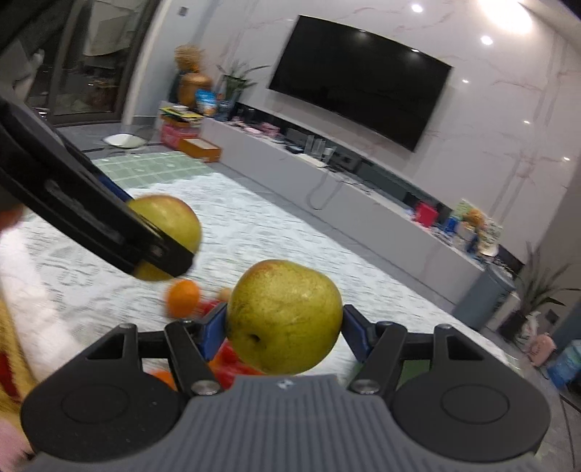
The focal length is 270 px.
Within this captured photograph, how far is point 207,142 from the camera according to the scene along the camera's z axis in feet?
6.864

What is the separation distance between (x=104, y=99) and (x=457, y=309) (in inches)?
143.92

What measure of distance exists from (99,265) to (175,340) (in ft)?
0.971

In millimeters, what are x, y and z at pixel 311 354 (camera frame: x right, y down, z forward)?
(11, 49, 114)

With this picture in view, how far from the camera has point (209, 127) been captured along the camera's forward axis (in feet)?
6.831

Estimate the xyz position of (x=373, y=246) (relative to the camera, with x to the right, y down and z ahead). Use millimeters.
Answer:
(578, 13, 1748)

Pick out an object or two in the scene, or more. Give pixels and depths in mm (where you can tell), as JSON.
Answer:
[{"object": "mango", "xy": [171, 218]}, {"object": "green-yellow pear", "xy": [285, 312], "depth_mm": 111}]

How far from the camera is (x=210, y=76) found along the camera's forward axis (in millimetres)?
2214

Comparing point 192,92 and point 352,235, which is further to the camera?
point 192,92

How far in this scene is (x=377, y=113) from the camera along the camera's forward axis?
1633 millimetres

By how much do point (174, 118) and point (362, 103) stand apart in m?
1.514

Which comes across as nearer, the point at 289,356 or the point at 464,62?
the point at 289,356

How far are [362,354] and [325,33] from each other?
2.211 m

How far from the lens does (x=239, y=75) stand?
2.052 meters

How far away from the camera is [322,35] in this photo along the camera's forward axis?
5.214ft

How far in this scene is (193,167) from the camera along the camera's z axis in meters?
0.693

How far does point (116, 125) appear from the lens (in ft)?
6.953

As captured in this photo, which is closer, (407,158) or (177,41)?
(407,158)
